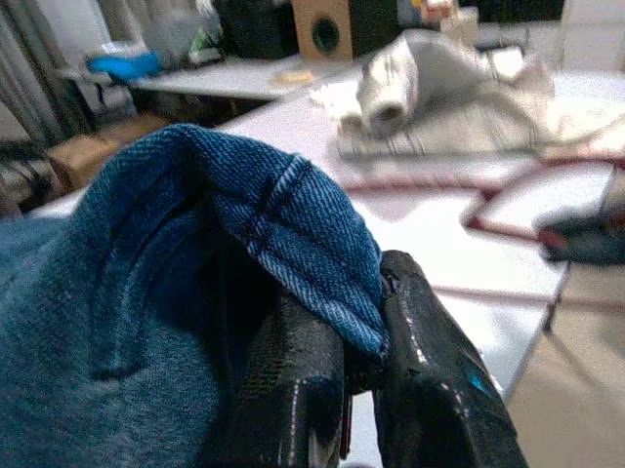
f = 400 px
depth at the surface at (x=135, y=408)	7.9 centimeters.
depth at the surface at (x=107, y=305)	7.5 centimeters.
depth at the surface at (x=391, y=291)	7.3 centimeters.
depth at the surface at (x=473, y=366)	6.1 centimeters.
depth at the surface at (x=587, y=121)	57.2 centimeters.
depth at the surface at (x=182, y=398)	8.5 centimeters.
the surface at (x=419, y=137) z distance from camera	62.0 centimeters.
